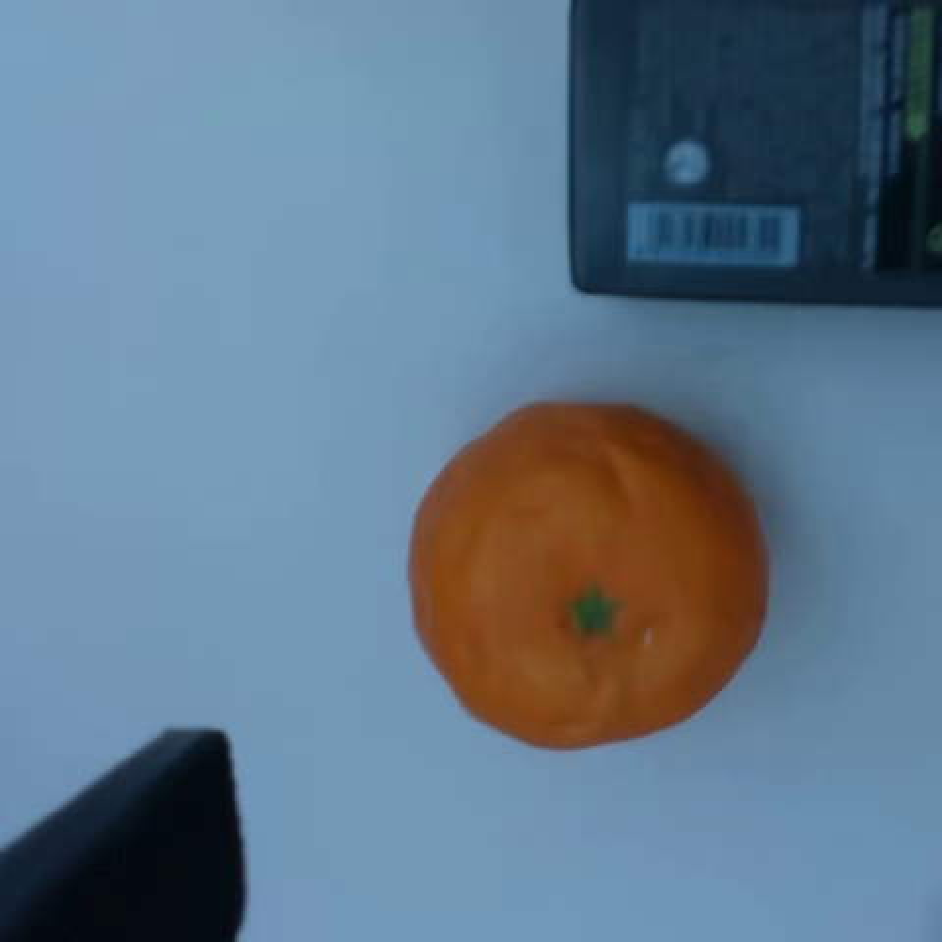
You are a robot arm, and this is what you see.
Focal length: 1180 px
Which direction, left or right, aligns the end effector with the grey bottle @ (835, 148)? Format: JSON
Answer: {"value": "right"}
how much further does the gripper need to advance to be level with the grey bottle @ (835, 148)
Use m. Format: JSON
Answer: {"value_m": 0.143}
